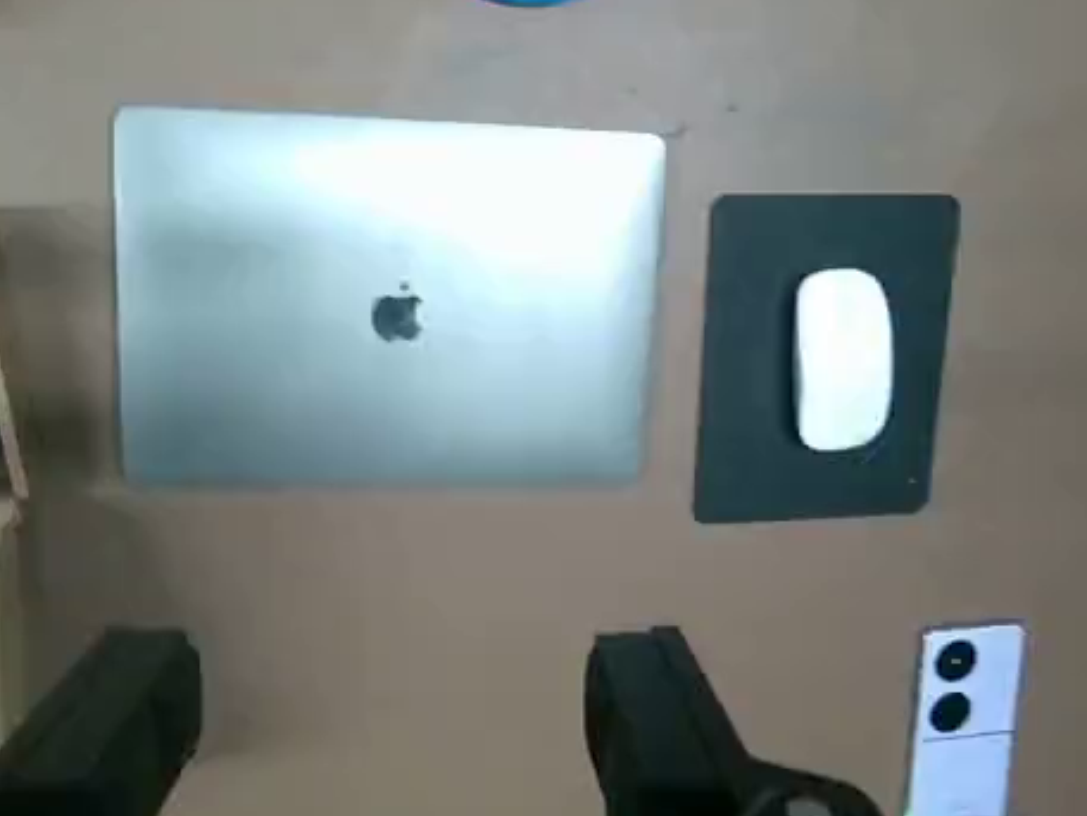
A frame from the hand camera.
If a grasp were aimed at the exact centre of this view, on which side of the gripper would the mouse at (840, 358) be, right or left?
Right
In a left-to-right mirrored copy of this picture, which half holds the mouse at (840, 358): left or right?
Left
